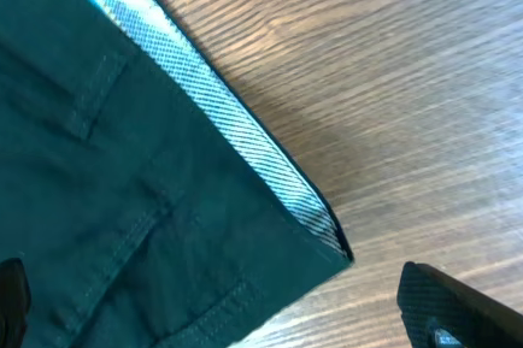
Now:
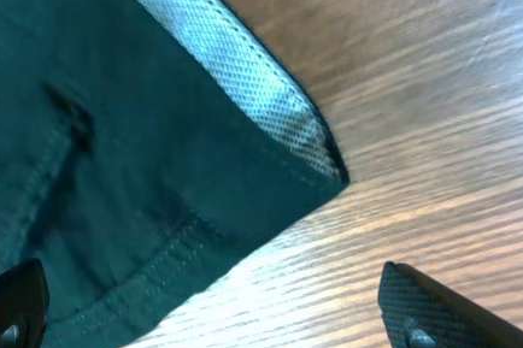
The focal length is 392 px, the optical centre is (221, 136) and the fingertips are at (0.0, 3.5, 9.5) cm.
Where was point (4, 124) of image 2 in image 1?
[99, 204]
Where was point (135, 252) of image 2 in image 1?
[191, 307]
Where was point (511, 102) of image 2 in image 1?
[456, 219]
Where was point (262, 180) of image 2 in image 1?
[296, 255]
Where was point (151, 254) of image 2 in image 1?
[205, 309]
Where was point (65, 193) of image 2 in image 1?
[137, 260]
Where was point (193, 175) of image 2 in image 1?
[247, 250]
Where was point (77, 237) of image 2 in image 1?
[140, 296]
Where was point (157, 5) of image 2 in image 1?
[226, 135]
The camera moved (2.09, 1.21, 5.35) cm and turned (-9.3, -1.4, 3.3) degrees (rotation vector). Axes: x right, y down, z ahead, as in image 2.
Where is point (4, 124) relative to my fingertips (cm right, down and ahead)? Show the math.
In image 1: (99, 204)
Lens distortion: small
Corrected for the turn = (99, 204) rotated by (9.3, 1.4, -3.3) degrees = (113, 146)
Disparity in x = 113 − 4 = 109 px
Pixels from centre = 113 − 221 = -108 px
Depth = (focal length × move right − pixels from centre × move ahead) ÷ disparity = (392 × 2.09 − (-108) × 5.35) ÷ 109 = (819.28 − (-577.8)) ÷ 109 = 1397.08 ÷ 109 = 12.8 cm
Right of the camera = (x − centre x) × depth ÷ focal length = (4 − 221) × 12.8 ÷ 392 = -7.1 cm
Down from the camera = (y − centre y) × depth ÷ focal length = (124 − 136) × 12.8 ÷ 392 = -0.4 cm
From the fingertips = (right, down, depth) − fingertips = (-7.1, -0.4, 12.8) − (0.0, 3.5, 9.5) = (-7.1, -3.9, 3.3) cm
Is that point where the fingertips would close? no
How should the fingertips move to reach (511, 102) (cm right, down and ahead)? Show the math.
In image 1: (456, 219)
Lens distortion: small
Corrected for the turn = (456, 219) rotated by (9.3, 1.4, -3.3) degrees = (467, 141)
Disparity in x = 467 − 511 = -44 px
Pixels from centre = 467 − 221 = 246 px
Depth = (focal length × move right − pixels from centre × move ahead) ÷ disparity = (392 × 2.09 − 246 × 5.35) ÷ (-44) = (819.28 − 1316.1) ÷ (-44) = -496.82 ÷ (-44) = 11.3 cm
Right of the camera = (x − centre x) × depth ÷ focal length = (511 − 221) × 11.3 ÷ 392 = 8.4 cm
Down from the camera = (y − centre y) × depth ÷ focal length = (102 − 136) × 11.3 ÷ 392 = -1.0 cm
From the fingertips = (right, down, depth) − fingertips = (8.4, -1.0, 11.3) − (0.0, 3.5, 9.5) = (8.4, -4.5, 1.8) cm
Is that point where the fingertips would close? no
